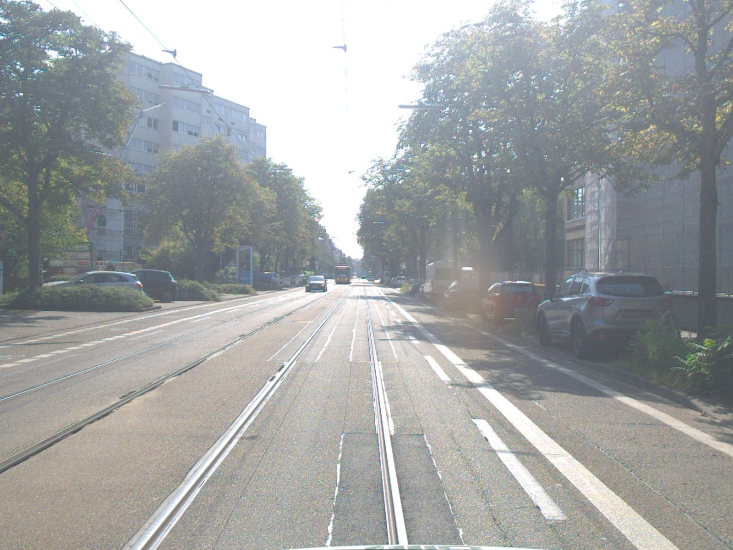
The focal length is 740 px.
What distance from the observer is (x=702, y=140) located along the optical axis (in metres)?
11.3

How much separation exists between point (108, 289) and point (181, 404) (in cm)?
2149

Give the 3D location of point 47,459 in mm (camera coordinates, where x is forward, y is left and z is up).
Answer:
(6087, 2588, -1428)

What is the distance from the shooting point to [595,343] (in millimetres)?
14340

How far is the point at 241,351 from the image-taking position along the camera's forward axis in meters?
14.3

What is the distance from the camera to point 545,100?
20.1 metres

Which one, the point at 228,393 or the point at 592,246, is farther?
the point at 592,246

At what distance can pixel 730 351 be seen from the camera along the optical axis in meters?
9.80

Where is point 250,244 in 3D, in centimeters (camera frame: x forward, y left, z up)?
(6929, 1083, 274)

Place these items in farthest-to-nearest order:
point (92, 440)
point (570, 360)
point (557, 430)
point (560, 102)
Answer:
1. point (560, 102)
2. point (570, 360)
3. point (557, 430)
4. point (92, 440)

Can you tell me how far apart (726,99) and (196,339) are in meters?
11.6

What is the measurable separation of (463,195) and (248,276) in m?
37.7

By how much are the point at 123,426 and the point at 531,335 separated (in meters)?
13.7

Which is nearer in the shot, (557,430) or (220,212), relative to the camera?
(557,430)

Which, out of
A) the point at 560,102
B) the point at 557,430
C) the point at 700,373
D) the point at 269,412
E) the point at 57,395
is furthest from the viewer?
the point at 560,102

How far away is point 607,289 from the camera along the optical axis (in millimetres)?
14098

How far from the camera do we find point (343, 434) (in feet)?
23.4

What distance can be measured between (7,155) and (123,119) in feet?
15.4

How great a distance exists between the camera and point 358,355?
13781 millimetres

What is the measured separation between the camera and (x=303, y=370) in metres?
11.5

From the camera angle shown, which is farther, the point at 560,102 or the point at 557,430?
the point at 560,102

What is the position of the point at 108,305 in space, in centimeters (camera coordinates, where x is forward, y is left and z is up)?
(2808, 971, -109)

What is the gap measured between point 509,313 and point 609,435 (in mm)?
17589
